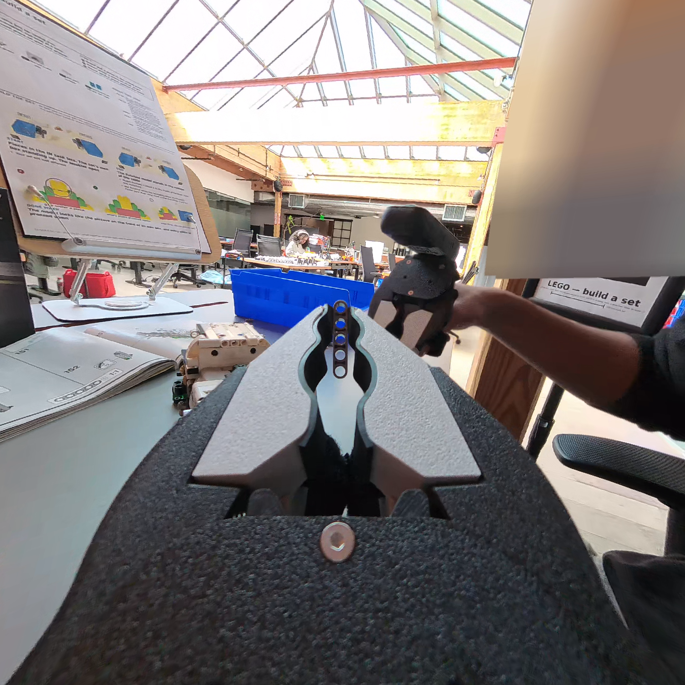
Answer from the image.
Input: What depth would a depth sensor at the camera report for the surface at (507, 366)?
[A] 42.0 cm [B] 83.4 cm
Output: [B]
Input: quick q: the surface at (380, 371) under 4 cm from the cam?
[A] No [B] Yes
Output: [A]
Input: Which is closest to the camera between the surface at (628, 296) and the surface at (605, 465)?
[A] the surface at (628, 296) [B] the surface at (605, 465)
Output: [B]
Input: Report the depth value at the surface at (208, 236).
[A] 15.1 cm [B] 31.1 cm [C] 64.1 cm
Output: [C]
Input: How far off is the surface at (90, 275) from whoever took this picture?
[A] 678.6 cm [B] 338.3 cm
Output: [B]
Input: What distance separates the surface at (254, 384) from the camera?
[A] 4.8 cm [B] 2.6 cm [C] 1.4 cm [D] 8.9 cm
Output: [D]
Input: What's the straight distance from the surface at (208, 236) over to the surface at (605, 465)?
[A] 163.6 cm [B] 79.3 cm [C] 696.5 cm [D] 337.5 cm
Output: [B]
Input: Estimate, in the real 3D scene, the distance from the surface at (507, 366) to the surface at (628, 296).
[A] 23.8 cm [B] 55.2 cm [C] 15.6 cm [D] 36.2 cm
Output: [D]
